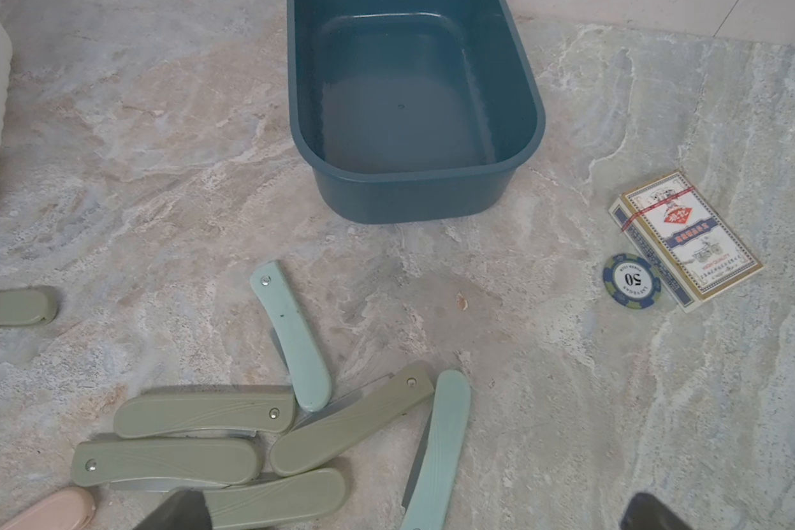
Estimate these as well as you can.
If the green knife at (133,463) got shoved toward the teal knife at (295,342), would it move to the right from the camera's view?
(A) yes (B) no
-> A
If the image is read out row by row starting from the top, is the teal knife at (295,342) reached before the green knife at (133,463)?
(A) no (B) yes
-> B
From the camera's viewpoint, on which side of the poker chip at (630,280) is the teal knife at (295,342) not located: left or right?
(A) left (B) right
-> B
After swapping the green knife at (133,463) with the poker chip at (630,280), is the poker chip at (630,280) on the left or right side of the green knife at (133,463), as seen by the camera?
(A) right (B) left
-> B
